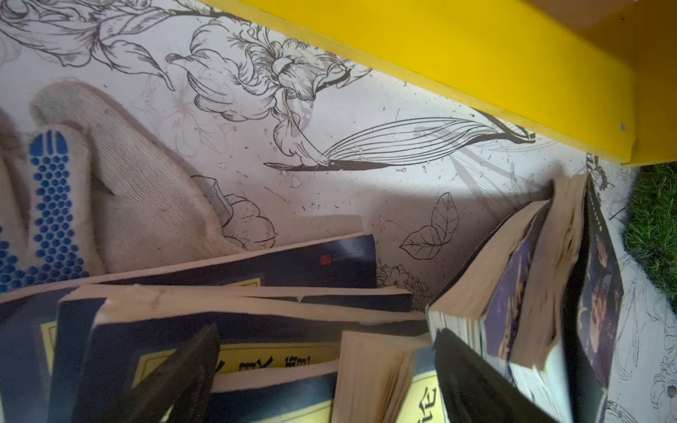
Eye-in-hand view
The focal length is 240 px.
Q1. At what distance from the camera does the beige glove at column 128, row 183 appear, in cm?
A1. Close to 12.8 centimeters.

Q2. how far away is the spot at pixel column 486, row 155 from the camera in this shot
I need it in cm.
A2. I'd estimate 22.3 centimeters.

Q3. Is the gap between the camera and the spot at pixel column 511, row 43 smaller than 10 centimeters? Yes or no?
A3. no

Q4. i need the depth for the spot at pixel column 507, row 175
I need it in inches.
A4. Around 9.0 inches.

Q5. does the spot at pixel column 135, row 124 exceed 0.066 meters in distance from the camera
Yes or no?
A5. yes

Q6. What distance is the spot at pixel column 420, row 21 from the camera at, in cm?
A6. Depth: 19.3 centimeters.

